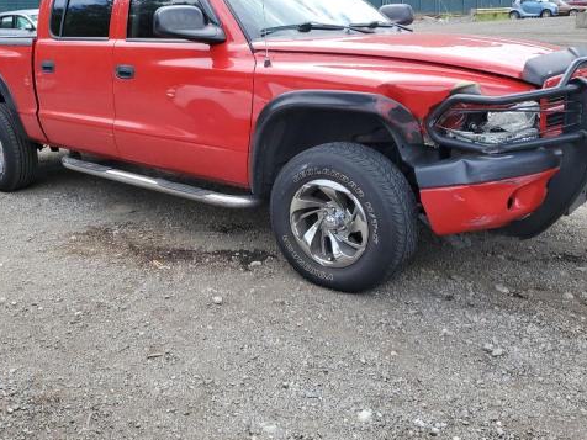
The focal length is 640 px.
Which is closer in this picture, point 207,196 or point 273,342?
point 273,342

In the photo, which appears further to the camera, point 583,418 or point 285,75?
point 285,75

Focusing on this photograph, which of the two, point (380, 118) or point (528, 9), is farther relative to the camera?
point (528, 9)

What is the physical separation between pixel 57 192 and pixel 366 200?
3460mm

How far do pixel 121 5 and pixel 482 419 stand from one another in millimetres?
3519

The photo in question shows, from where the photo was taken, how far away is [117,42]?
439 cm

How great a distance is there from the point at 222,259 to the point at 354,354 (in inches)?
53.9

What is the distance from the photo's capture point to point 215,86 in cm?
383

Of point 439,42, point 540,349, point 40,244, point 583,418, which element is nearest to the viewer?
point 583,418

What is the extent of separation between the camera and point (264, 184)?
388 cm

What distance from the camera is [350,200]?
3.46 meters

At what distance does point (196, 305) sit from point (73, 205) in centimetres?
229

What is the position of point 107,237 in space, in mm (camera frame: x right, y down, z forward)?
(-1335, 124, 4582)

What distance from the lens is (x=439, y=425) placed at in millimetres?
2573

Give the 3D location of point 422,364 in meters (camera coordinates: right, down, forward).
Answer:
(0.59, 0.66, 2.98)

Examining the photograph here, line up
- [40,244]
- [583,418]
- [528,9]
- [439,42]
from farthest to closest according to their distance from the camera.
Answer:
[528,9] → [40,244] → [439,42] → [583,418]

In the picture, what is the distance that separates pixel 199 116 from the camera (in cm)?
398

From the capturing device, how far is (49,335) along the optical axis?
3233 mm

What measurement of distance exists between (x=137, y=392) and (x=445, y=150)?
1.86 metres

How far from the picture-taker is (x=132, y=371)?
293 cm

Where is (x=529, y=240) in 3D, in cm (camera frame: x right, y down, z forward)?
(157, 14, 437)

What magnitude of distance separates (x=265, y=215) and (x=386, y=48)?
6.24 ft

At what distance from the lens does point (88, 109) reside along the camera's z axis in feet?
15.4
